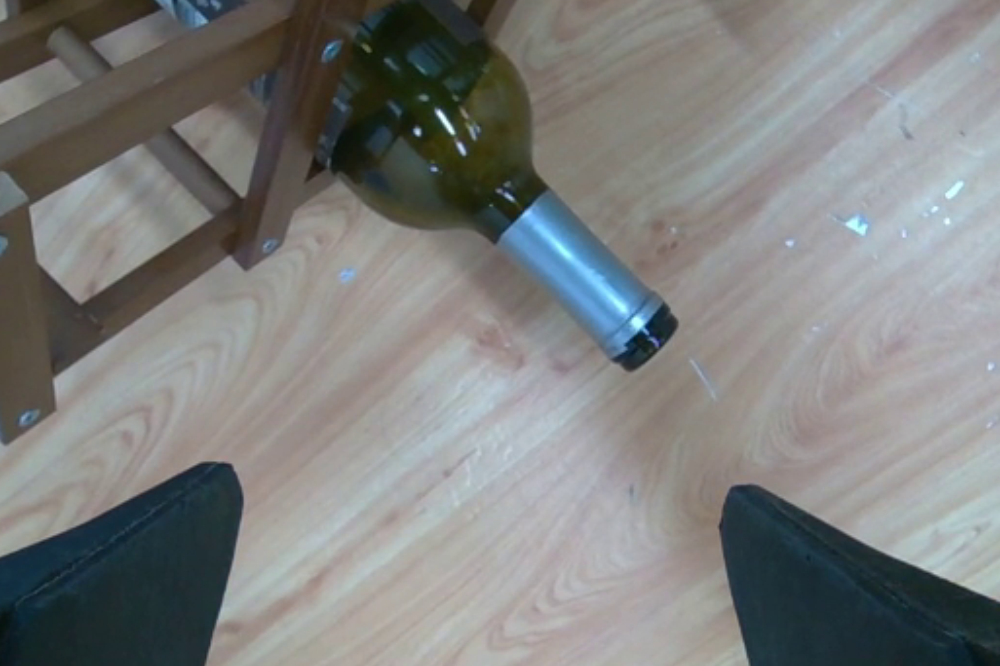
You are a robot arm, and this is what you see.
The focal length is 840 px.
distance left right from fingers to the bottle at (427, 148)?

Left by 0.020 m

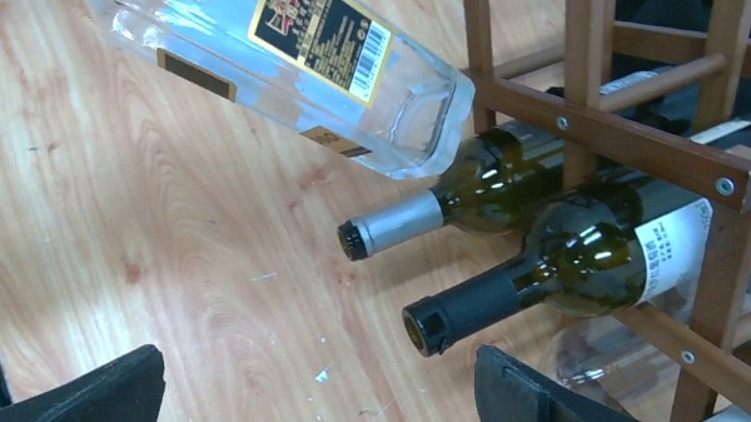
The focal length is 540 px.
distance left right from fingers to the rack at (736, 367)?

Right by 0.205 m

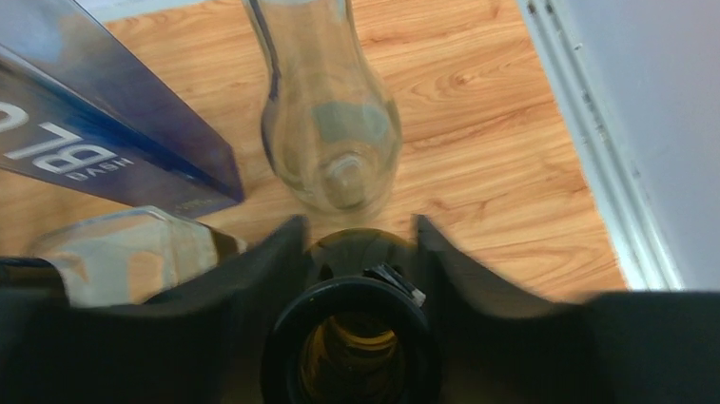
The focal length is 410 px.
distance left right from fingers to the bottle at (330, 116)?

Left by 0.013 m

